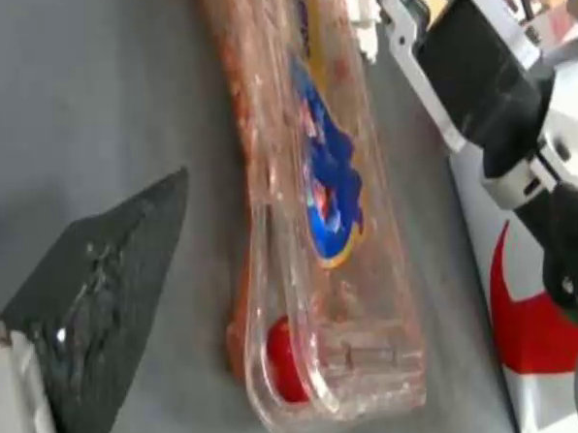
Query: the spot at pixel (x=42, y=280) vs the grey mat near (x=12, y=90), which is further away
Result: the grey mat near (x=12, y=90)
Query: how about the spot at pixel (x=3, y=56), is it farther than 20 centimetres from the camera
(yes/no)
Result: no
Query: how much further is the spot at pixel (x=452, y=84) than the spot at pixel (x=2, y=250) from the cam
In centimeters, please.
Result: 4.5 centimetres
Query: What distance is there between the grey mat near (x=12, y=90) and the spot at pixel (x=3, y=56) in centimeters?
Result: 0.8 centimetres
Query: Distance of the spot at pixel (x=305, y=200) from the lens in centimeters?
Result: 16.0 centimetres
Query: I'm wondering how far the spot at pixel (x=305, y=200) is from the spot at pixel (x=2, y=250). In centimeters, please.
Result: 8.5 centimetres
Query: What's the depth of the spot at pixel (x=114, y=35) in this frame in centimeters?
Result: 16.3 centimetres
